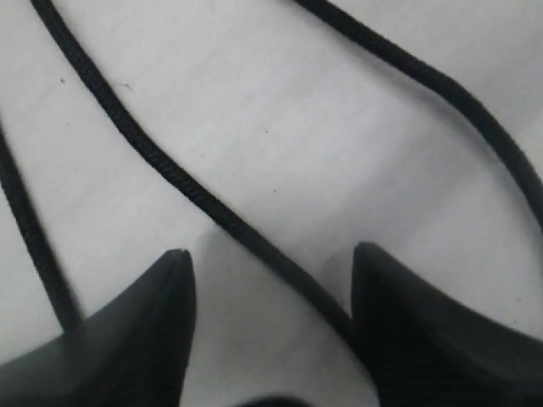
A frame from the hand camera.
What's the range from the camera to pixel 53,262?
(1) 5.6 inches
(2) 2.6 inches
1
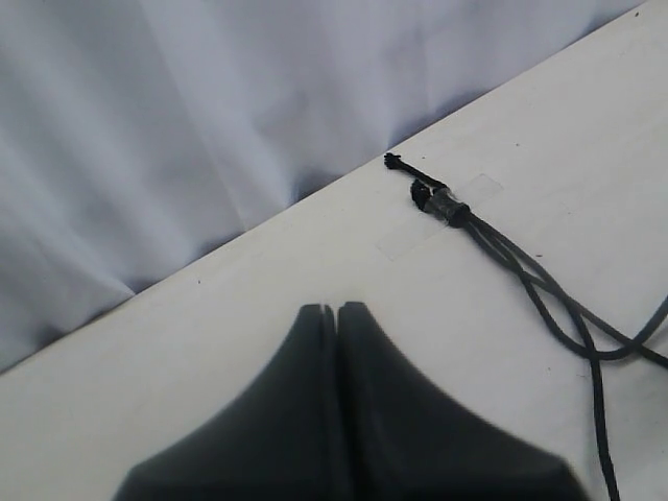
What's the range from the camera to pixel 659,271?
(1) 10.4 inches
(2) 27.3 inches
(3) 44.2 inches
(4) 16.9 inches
4
